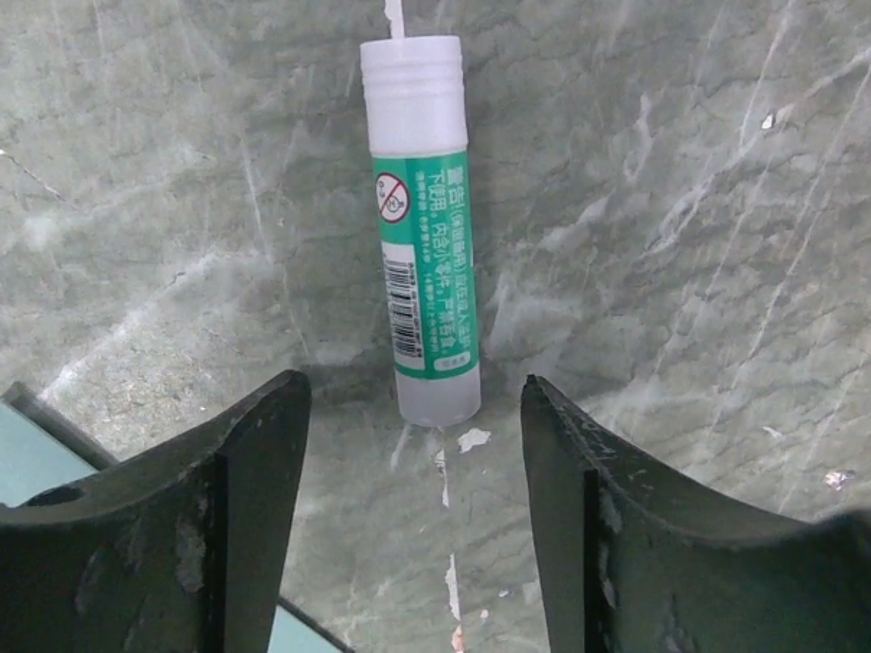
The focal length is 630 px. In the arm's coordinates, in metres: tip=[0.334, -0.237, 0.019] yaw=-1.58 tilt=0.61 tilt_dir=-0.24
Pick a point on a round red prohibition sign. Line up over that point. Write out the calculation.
Round red prohibition sign: at (390, 188)
Spot straight below the gripper: (415, 383)
Error right in the image ~ -0.006 m
Error up in the image ~ 0.048 m
Image right, in the arm's axes = (cos(yaw), sin(yaw)) = (cos(-1.58), sin(-1.58)) = (-0.009, -1.000)
Image up, in the arm's axes = (-sin(yaw), cos(yaw)) = (1.000, -0.009)
Move = error right * image right + error up * image up = -0.006 * (-0.009, -1.000) + 0.048 * (1.000, -0.009) = (0.048, 0.006) m
Target = tip + move = (0.334, -0.237) + (0.048, 0.006) = (0.382, -0.231) m
Length of the move = sqrt(0.048**2 + 0.006**2) = 0.048 m
Lined up before the move (within 0.02 m)? 0.048 >= 0.02, so no
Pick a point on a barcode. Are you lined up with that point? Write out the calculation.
Barcode: at (398, 270)
Spot straight below the gripper: (415, 383)
Error right in the image ~ -0.004 m
Error up in the image ~ 0.031 m
Image right, in the arm's axes = (cos(yaw), sin(yaw)) = (cos(-1.58), sin(-1.58)) = (-0.009, -1.000)
Image up, in the arm's axes = (-sin(yaw), cos(yaw)) = (1.000, -0.009)
Move = error right * image right + error up * image up = -0.004 * (-0.009, -1.000) + 0.031 * (1.000, -0.009) = (0.031, 0.004) m
Target = tip + move = (0.334, -0.237) + (0.031, 0.004) = (0.365, -0.233) m
Length of the move = sqrt(0.031**2 + 0.004**2) = 0.031 m
Lined up (within 0.02 m)? 0.031 >= 0.02, so no
